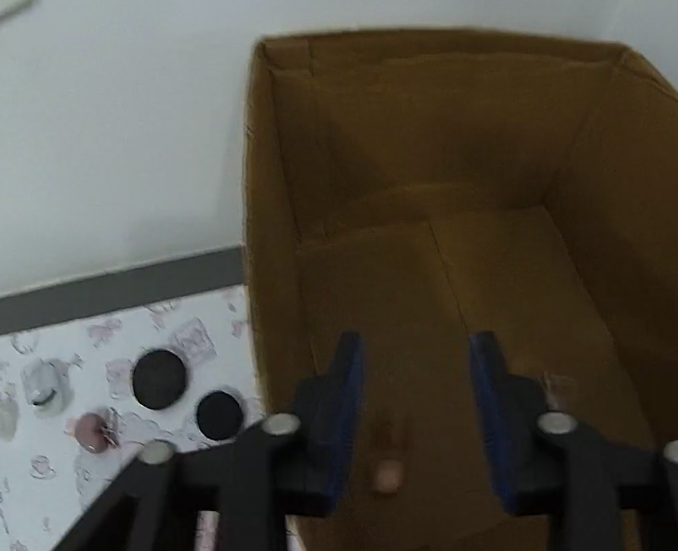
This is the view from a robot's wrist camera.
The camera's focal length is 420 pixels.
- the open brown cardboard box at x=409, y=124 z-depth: 12 inches
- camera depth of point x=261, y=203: 7 inches
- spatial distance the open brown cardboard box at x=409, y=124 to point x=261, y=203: 6 inches
